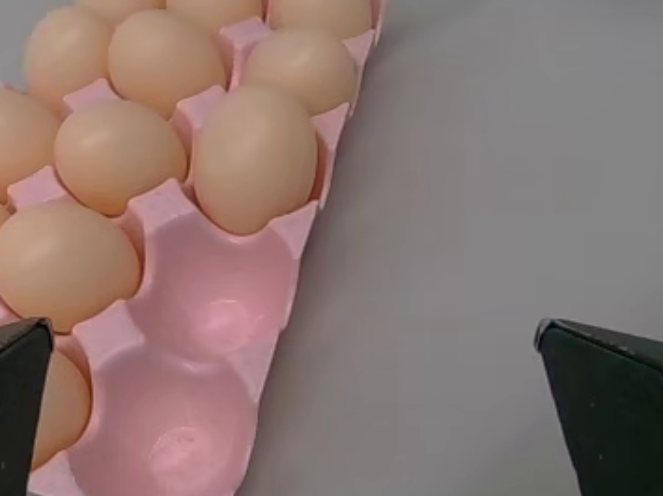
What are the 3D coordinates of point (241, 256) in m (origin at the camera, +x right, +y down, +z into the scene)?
(-0.027, 0.003, 0.225)

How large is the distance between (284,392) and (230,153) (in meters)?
0.07

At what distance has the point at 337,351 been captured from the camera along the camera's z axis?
225 mm

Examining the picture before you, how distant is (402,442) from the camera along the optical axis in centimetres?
20.4

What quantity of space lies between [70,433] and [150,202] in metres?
0.07

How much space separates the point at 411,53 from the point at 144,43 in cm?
11.3

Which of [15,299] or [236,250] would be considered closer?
[15,299]

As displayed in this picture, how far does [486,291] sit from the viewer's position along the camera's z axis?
23.6 cm

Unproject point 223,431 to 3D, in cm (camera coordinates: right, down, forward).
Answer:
(-2.9, 5.0, 19.6)

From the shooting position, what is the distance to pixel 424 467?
0.20m

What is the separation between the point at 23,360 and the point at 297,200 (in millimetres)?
143

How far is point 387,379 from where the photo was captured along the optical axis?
0.714ft

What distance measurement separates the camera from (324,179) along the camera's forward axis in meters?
0.23

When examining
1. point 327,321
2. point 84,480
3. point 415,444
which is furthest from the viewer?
point 327,321

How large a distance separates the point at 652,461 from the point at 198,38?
22.0cm

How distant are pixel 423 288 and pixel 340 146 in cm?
7.3

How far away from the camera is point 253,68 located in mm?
249

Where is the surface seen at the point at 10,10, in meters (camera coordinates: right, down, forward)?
(-0.160, -0.120, 0.360)

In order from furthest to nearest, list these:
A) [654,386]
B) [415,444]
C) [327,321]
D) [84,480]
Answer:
[327,321] > [415,444] > [84,480] > [654,386]

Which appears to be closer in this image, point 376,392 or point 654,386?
point 654,386

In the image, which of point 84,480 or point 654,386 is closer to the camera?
point 654,386

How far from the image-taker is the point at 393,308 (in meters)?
0.23

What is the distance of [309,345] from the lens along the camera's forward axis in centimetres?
22.8
